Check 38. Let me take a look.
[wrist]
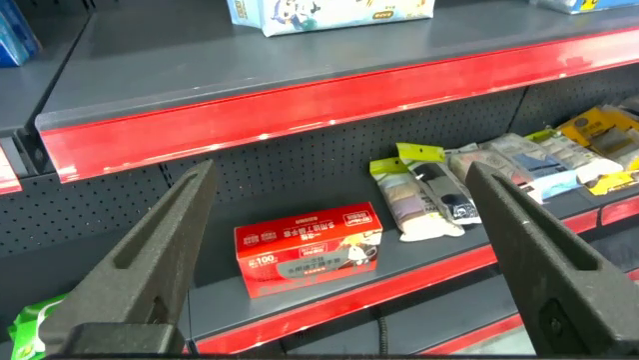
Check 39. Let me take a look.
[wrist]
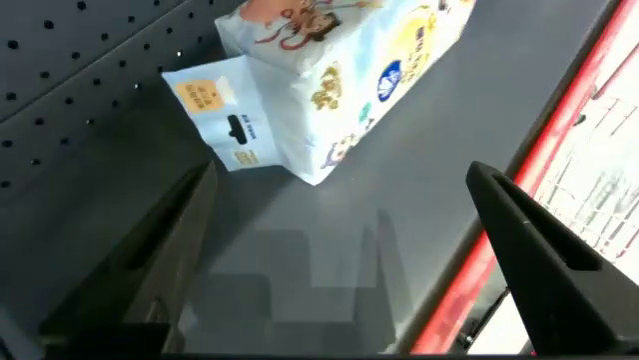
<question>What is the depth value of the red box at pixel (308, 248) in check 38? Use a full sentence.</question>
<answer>The red box at pixel (308, 248) in check 38 lies at roughly 50.4 centimeters from the camera.</answer>
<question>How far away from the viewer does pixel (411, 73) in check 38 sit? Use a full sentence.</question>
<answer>Pixel (411, 73) in check 38 has a depth from the camera of 29.8 centimeters.</answer>
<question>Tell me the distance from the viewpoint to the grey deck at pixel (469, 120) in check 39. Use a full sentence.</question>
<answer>From the look of it, the grey deck at pixel (469, 120) in check 39 is 25.2 centimeters from the camera.</answer>
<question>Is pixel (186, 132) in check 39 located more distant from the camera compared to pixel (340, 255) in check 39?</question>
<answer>Yes.</answer>
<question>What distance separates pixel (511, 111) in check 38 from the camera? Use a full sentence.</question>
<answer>Pixel (511, 111) in check 38 sits 82.4 centimeters from the camera.</answer>
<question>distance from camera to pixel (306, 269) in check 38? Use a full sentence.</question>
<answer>The range from the camera to pixel (306, 269) in check 38 is 53.5 centimeters.</answer>
